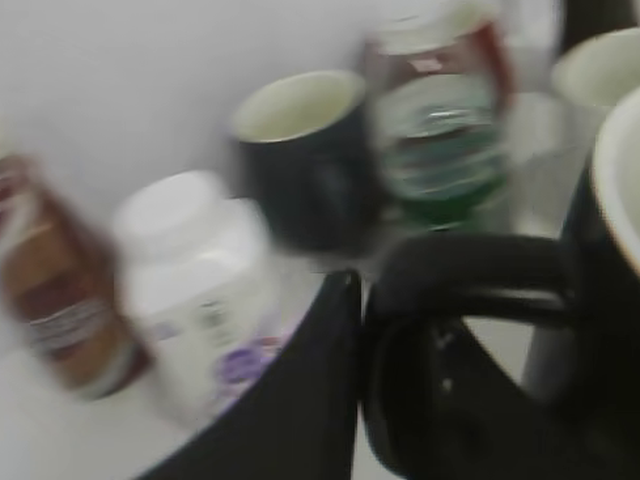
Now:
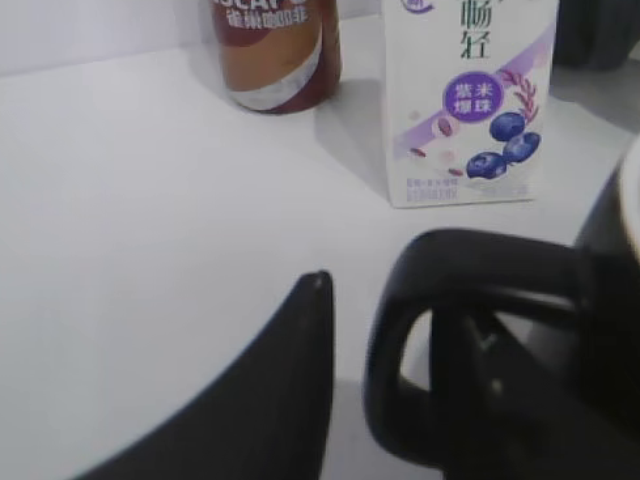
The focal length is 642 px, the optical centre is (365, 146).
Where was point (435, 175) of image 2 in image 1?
hidden
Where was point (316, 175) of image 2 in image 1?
[157, 447]
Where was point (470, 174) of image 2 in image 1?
hidden
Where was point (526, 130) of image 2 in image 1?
hidden
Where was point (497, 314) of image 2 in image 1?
on the gripper
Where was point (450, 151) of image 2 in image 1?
hidden
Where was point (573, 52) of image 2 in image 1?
[332, 252]
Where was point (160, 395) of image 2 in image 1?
out of view
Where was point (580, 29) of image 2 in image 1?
[327, 238]
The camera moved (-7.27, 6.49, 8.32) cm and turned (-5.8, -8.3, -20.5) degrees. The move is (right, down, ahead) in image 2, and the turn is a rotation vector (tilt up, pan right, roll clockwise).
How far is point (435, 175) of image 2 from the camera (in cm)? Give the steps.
Match in image 1: hidden, so can't triangulate
Depth ~ 22.6 cm
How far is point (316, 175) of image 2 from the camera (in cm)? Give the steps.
Match in image 1: (157, 447)
Lens distortion: small
With the camera's turn undone = (157, 447) rotated by (5.8, 8.3, 20.5) degrees = (186, 293)
Disparity in x = 186 - 316 = -130 px
Pixels from centre = 186 - 365 = -179 px
Depth = (focal length * move right - pixels from centre * move ahead) / disparity = (642 * (-7.27) - (-179) * 8.32) / (-130) = (-4667.34 - (-1489.28)) / (-130) = -3178.06 / (-130) = 24.4 cm
